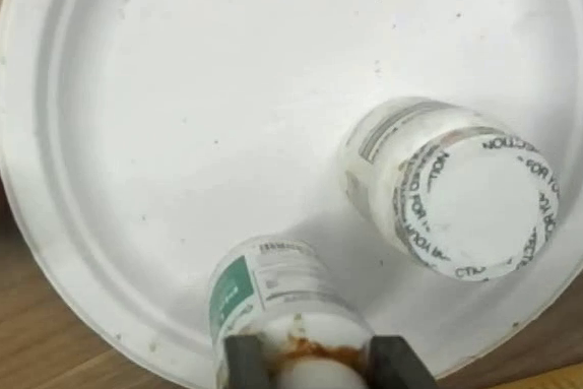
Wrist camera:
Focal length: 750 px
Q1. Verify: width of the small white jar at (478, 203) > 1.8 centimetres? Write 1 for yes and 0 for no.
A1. 1

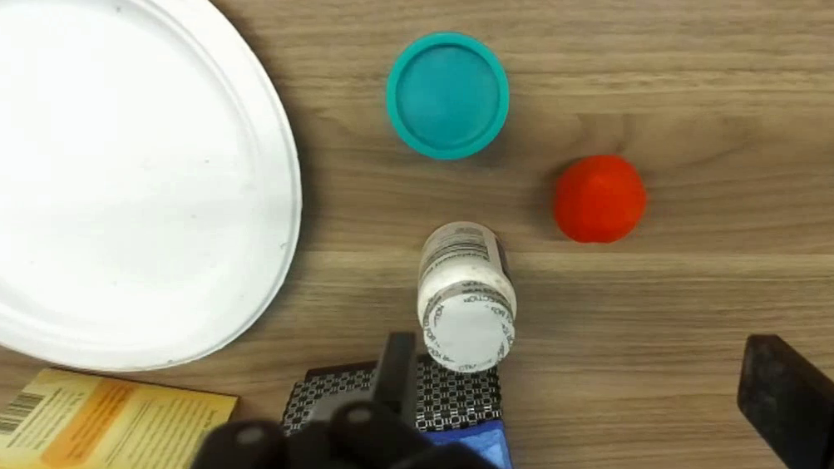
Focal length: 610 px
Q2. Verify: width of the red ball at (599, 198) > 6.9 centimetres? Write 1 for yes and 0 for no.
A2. 0

